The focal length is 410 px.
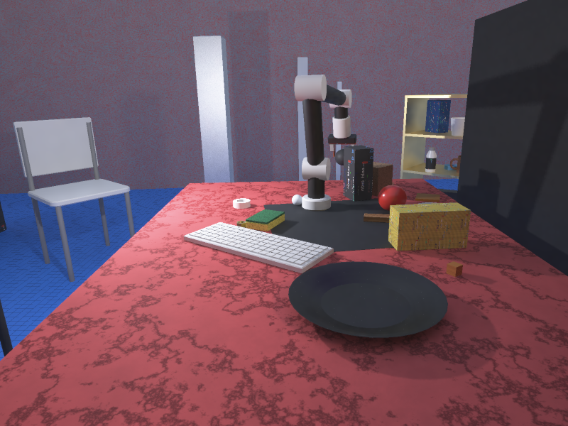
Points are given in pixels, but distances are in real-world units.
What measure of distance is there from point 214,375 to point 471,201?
1.322 m

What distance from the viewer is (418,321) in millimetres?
626

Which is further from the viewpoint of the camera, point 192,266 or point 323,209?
point 323,209

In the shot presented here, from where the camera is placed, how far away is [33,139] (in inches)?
91.30

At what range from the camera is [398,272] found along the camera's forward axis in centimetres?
77.6

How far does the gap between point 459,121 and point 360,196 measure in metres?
0.870

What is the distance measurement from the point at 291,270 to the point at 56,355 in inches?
17.15

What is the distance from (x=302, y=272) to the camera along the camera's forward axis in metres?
0.823

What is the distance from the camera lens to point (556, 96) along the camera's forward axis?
1.044 metres

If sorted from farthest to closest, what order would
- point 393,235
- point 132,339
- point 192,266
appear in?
point 393,235 → point 192,266 → point 132,339

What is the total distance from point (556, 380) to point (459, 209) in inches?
18.05

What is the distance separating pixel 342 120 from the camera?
156.0cm

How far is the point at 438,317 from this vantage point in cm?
61.9

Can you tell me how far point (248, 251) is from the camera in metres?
0.910

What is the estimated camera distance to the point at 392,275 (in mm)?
775

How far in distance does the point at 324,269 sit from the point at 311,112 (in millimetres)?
515

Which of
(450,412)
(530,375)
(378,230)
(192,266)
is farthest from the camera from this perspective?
(378,230)

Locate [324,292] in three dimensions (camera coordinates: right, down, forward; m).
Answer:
(0.075, 0.145, 0.741)

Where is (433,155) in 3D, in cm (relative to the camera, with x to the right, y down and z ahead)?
(74.3, -28.4, 201.6)

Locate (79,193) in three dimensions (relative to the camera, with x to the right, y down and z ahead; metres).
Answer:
(-1.141, -0.109, 2.260)

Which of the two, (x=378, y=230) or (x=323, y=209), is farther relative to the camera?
(x=323, y=209)

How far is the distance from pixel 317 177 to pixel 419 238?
1.332 feet

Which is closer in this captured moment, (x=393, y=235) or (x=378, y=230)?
(x=393, y=235)
